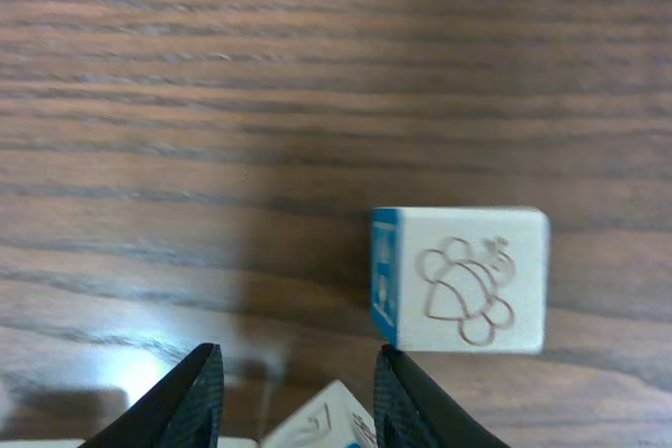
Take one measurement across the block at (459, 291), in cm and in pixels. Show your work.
Actual size ≈ 2.9 cm
Edges: (458, 350), (461, 208)
Size in the image = √((461 - 458)² + (350 - 208)²) = 142 px
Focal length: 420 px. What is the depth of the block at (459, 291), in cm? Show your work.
Distance = focal length · actual size / size in the image = 420 · 2.9 / 142 = 8.6 cm
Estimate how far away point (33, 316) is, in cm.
11.4
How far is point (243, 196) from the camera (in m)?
0.11
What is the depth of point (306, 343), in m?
0.12
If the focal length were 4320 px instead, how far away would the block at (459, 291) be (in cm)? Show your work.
Distance = focal length · actual size / size in the image = 4320 · 2.9 / 142 = 88.2 cm
